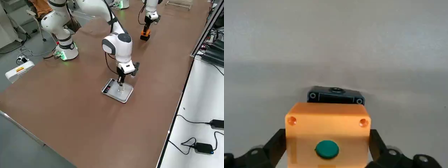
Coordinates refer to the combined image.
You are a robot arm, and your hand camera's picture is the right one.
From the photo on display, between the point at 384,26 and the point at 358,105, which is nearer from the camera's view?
the point at 358,105

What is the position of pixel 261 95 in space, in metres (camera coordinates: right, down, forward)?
(-0.108, 0.017, 0.202)

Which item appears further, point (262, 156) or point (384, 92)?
point (384, 92)

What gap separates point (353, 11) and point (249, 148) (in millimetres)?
255

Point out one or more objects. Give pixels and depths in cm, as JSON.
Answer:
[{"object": "green button", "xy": [326, 149], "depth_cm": 12.8}]

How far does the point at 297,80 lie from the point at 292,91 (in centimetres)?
1.8

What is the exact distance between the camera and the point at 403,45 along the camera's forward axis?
190 millimetres

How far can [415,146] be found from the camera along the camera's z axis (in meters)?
0.217

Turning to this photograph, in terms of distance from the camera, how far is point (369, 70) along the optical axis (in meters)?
0.196

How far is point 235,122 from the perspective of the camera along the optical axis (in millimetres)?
209

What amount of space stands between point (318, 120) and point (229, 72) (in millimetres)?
159

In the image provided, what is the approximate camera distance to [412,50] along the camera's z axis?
19.1 cm

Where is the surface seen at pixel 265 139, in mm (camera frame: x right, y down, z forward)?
(-110, 86, 214)

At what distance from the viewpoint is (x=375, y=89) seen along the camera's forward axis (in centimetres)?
20.1

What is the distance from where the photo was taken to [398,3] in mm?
181

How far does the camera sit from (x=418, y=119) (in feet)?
0.686

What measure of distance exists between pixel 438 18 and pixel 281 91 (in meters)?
0.234

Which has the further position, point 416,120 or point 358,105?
point 416,120
